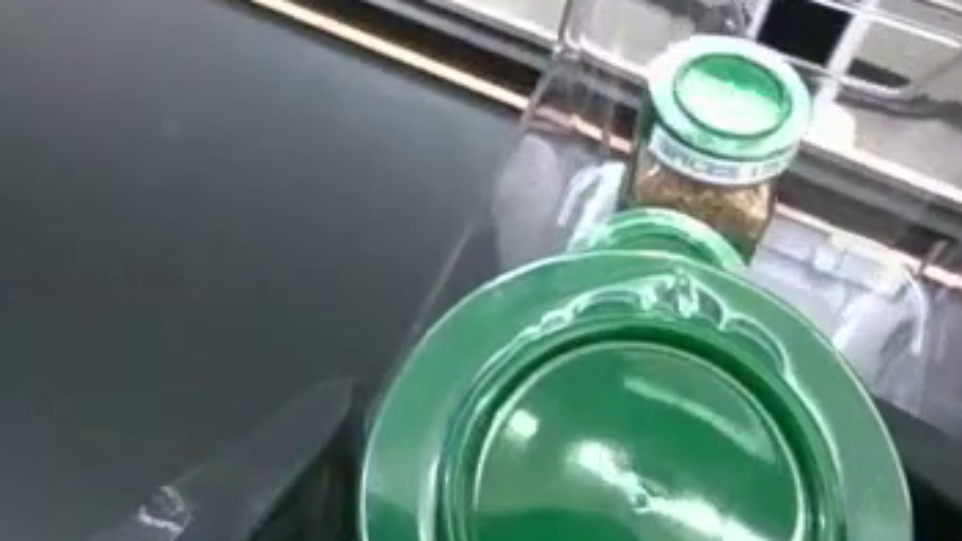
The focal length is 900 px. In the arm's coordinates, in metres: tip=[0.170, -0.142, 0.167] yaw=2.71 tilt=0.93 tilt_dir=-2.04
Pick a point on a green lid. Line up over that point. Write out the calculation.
Green lid: at (639, 481)
Spot straight below the gripper: (600, 424)
Gap right in the image: about -0.001 m
Gap up in the image: about -0.018 m
Image right, in the arm's axes = (cos(yaw), sin(yaw)) = (cos(2.71), sin(2.71)) = (-0.908, 0.418)
Image up, in the arm's axes = (-sin(yaw), cos(yaw)) = (-0.418, -0.908)
Move = gap right * image right + gap up * image up = -0.001 * (-0.908, 0.418) + (-0.018) * (-0.418, -0.908) = (0.008, 0.016) m
Goal = tip + move = (0.170, -0.142) + (0.008, 0.016) = (0.178, -0.126) m
Distance to move = sqrt(0.008^2 + 0.016^2) = 0.018 m
Lined up before the move (within 0.02 m)? 0.018 < 0.02, so yes
